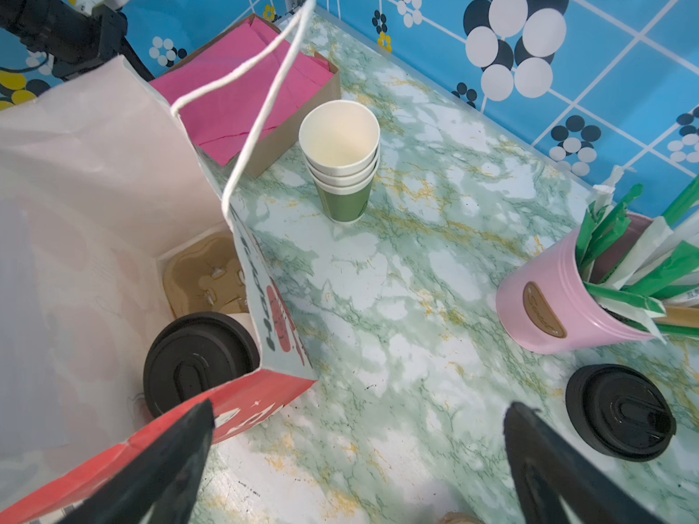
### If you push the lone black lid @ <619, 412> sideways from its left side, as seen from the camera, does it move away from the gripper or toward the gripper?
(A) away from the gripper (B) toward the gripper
A

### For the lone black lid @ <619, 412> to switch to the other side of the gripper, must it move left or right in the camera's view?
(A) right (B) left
B

